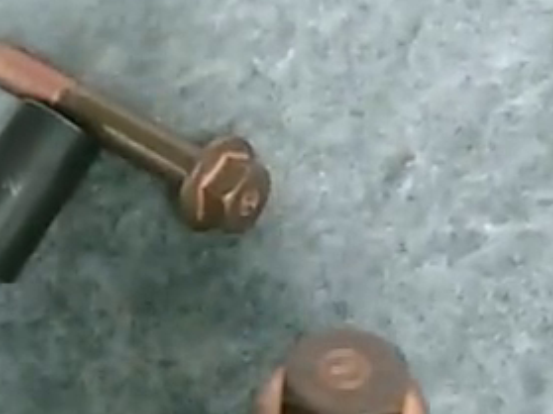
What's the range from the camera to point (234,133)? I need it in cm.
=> 19.0cm
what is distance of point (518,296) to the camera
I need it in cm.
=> 16.5cm
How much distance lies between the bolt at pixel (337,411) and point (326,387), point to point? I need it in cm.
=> 0.4cm
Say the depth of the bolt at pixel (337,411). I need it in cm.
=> 10.3cm
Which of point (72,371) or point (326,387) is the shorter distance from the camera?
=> Point (326,387)
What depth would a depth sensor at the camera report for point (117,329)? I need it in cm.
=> 18.0cm
